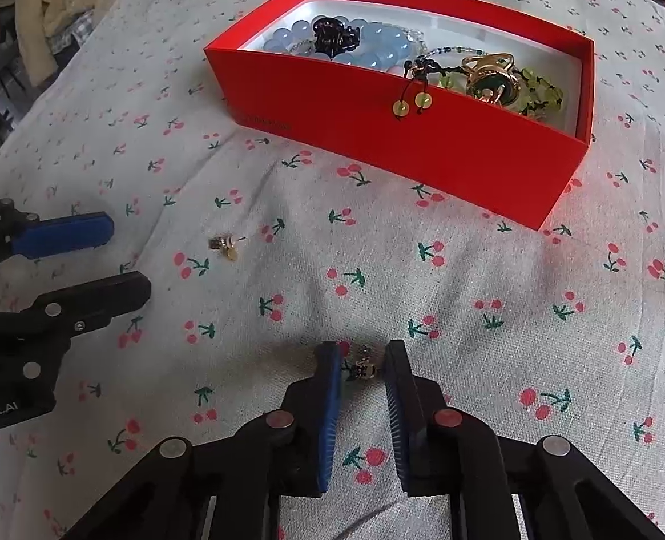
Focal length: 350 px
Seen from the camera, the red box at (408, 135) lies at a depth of 131 mm.
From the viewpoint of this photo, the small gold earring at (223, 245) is 150 mm away.
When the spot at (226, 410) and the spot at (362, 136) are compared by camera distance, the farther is the spot at (362, 136).
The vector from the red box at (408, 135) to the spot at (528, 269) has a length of 72 mm.
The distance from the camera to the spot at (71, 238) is 145 mm.
